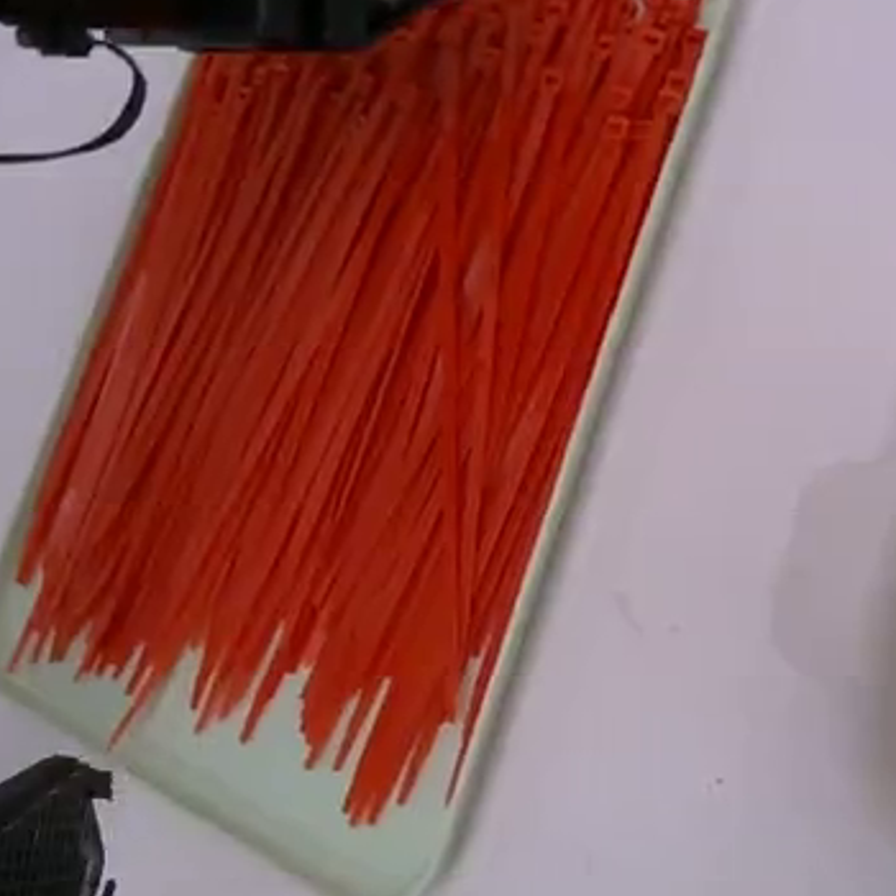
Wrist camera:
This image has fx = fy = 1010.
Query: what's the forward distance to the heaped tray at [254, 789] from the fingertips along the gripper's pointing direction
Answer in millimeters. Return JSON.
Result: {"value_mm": 212}
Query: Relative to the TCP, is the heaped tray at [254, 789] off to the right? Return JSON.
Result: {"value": false}
